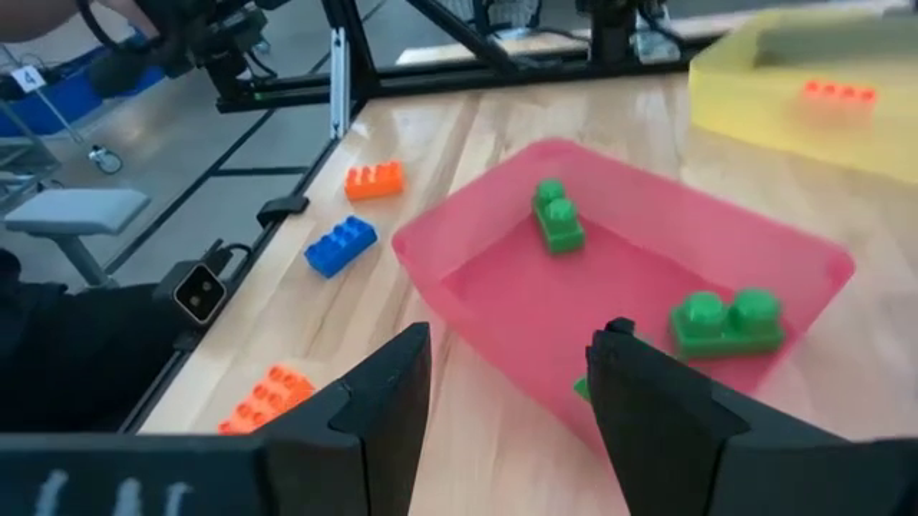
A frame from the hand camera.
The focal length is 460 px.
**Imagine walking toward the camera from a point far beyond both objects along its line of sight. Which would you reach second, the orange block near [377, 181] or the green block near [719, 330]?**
The green block.

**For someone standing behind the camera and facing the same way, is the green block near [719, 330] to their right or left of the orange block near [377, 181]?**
Right.

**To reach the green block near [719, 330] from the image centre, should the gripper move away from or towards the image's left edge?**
Away from.

